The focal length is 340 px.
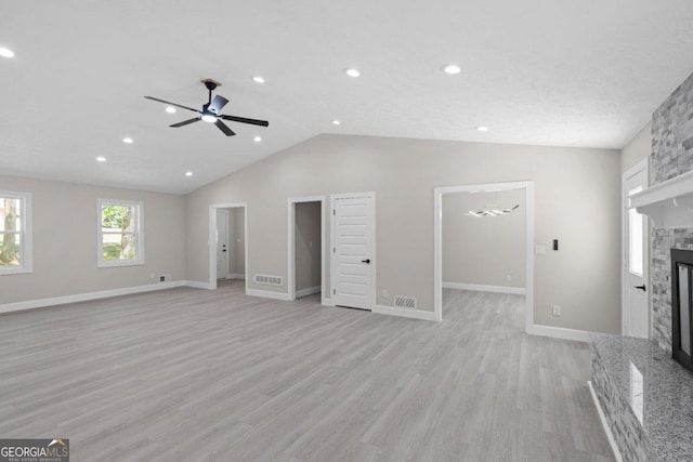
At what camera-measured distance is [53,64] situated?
3.45 m

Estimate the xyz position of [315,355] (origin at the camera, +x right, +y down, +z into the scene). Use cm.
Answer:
(-36, 145, 397)

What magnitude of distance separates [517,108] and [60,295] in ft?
28.5

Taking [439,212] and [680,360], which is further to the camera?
[439,212]

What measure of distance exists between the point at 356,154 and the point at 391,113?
1947 mm

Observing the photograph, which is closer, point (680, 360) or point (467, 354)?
point (680, 360)

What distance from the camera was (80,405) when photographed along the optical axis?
283 cm

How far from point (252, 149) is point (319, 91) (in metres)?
3.25

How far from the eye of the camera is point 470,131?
457cm

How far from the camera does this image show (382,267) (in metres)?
6.00

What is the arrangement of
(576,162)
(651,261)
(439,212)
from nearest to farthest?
(651,261) < (576,162) < (439,212)

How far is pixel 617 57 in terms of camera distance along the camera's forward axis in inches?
86.1

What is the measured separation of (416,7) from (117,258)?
8497 mm

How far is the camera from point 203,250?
28.9ft

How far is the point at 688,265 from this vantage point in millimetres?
2246

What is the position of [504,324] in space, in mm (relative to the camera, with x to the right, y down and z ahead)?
(2455, 1451, 5309)

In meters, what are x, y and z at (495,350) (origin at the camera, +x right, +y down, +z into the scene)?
(1.83, 1.46, 4.18)

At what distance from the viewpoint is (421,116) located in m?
4.26

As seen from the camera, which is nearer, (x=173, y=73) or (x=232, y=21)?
(x=232, y=21)

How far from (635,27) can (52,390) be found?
16.8 feet

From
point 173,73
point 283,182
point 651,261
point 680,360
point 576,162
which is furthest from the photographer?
point 283,182

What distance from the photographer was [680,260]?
2.35 metres

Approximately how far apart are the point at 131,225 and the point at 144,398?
21.5 feet
